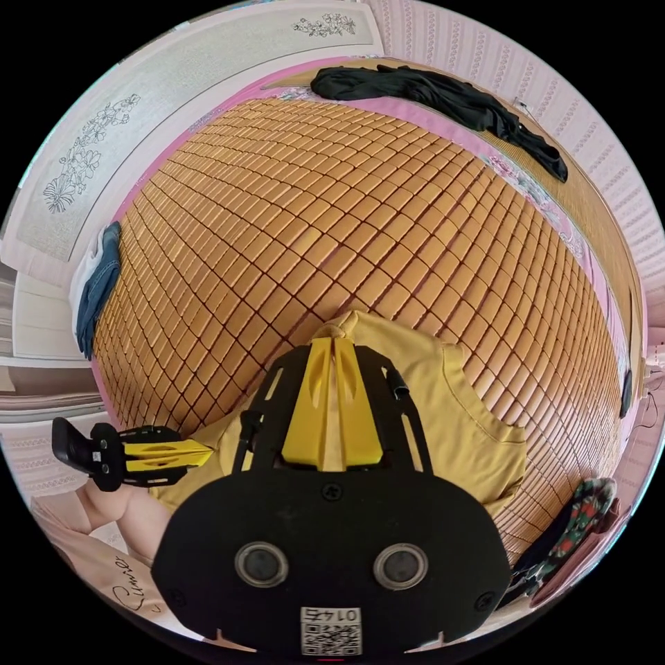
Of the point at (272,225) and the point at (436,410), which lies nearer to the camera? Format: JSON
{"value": "point at (436,410)"}
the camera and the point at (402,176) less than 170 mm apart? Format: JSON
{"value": false}
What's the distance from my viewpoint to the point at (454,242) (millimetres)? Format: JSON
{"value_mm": 211}
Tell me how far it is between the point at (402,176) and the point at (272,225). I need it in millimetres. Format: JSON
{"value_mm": 212}
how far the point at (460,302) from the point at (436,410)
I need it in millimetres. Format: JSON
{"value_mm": 131}
